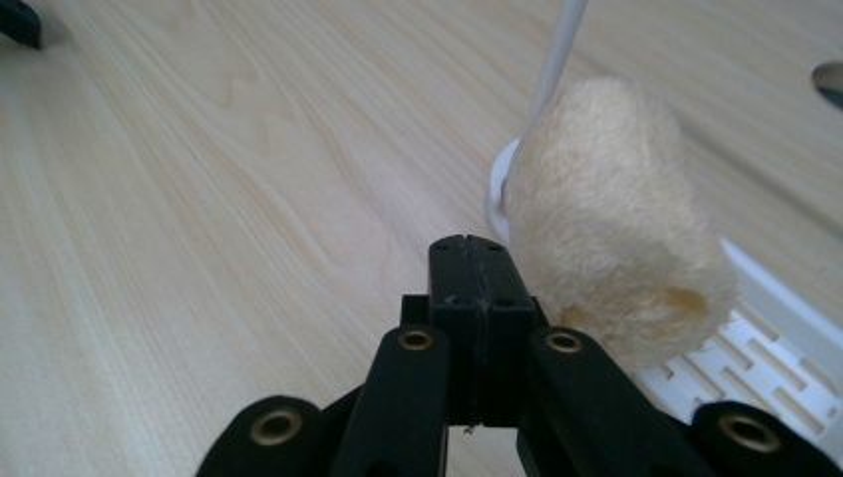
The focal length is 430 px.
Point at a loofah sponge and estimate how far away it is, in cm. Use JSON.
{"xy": [621, 261], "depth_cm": 11.5}
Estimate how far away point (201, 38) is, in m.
0.254
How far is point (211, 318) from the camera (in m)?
0.168
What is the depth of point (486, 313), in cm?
7.5
